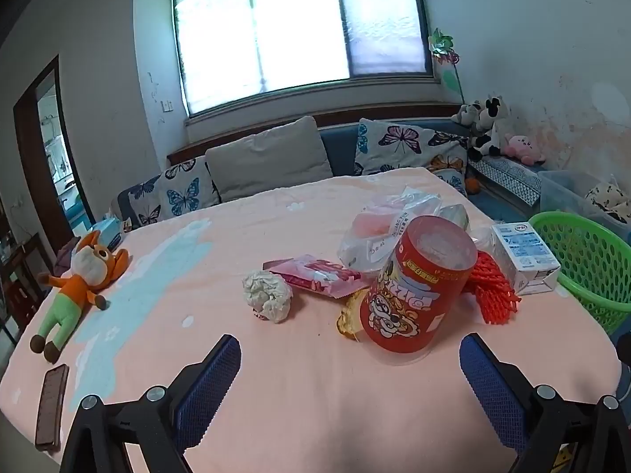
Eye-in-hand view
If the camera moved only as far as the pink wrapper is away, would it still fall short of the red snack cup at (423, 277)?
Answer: no
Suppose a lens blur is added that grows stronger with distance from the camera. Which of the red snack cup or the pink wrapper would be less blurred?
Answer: the red snack cup
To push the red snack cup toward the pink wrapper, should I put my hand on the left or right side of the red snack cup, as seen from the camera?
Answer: right
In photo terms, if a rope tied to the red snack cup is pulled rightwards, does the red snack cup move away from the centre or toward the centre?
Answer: away from the centre
